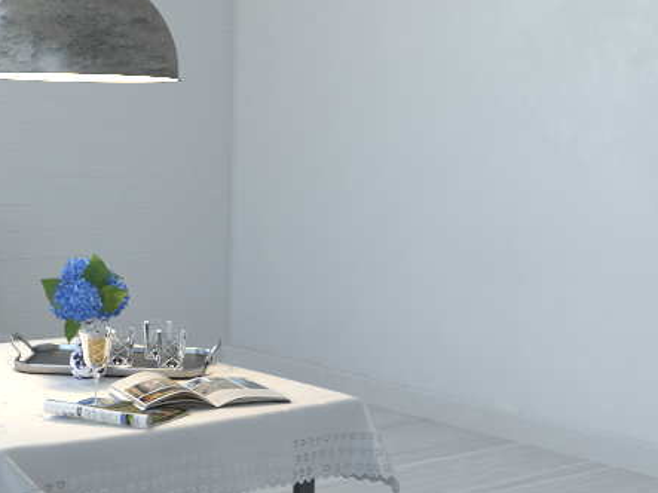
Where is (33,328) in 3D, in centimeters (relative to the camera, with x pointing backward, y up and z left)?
(-723, -46, 164)

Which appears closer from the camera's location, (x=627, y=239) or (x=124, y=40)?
(x=124, y=40)

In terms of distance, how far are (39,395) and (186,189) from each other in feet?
14.2

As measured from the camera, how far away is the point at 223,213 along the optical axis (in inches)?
317

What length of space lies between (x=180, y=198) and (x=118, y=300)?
4.11 metres

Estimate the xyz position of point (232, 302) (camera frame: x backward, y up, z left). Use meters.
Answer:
(-8.07, -0.34, 0.59)

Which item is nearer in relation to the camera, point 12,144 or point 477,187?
point 477,187

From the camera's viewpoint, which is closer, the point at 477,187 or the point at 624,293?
the point at 624,293

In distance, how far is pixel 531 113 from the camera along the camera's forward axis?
20.5 ft

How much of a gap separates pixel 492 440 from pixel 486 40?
192cm

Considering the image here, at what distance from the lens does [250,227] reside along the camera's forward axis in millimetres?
7899

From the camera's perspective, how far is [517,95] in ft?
20.7

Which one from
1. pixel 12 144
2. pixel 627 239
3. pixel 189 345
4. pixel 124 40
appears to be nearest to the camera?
pixel 124 40

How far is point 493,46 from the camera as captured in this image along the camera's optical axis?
641 cm

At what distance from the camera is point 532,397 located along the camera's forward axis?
20.8 feet

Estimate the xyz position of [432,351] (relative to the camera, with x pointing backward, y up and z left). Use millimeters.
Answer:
(-6807, -529, -524)

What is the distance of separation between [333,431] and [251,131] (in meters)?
4.43

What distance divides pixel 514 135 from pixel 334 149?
1.28 meters

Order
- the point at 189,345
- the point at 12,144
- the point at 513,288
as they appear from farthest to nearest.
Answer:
the point at 189,345, the point at 12,144, the point at 513,288

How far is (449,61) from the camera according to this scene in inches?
261

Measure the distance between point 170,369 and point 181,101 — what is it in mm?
4097

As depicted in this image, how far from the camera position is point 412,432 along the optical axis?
649 centimetres

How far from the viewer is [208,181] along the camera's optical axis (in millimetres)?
7945
